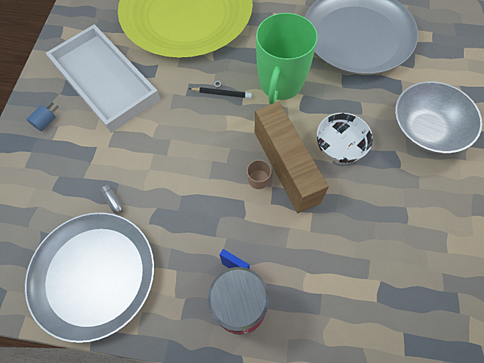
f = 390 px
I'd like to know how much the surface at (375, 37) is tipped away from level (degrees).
0°
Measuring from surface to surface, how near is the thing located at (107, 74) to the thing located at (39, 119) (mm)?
42 mm
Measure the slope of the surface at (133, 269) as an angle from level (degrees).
0°
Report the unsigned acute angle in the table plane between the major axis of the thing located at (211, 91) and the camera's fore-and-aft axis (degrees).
79°
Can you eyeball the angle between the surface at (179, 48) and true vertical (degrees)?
69°
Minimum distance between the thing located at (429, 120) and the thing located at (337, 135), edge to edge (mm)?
43 mm
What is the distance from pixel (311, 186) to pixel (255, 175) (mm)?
115 mm
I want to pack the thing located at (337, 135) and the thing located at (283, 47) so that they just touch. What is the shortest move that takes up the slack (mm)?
73 mm
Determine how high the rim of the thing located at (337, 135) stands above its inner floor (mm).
19 mm
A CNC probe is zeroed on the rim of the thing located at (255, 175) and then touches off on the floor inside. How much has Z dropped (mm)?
32 mm
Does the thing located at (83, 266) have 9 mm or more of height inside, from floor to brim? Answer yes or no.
Yes
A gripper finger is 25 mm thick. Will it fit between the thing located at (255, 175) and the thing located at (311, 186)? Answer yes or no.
No
